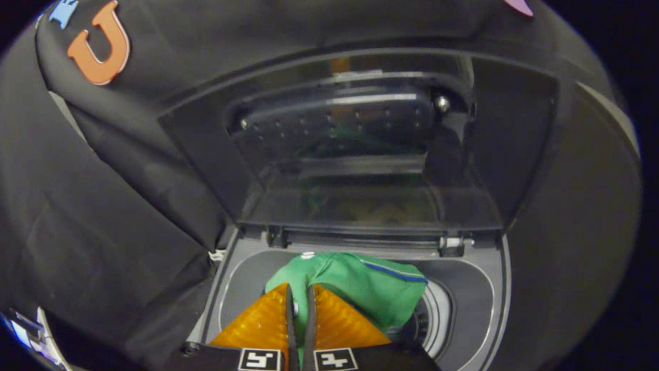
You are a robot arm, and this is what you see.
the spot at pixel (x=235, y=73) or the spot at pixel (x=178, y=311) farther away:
the spot at pixel (x=178, y=311)
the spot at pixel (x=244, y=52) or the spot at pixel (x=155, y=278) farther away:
the spot at pixel (x=155, y=278)
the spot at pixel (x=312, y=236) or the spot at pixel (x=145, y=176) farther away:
the spot at pixel (x=145, y=176)
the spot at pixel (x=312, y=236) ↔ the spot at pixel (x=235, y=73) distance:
43 cm
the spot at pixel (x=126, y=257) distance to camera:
64 cm
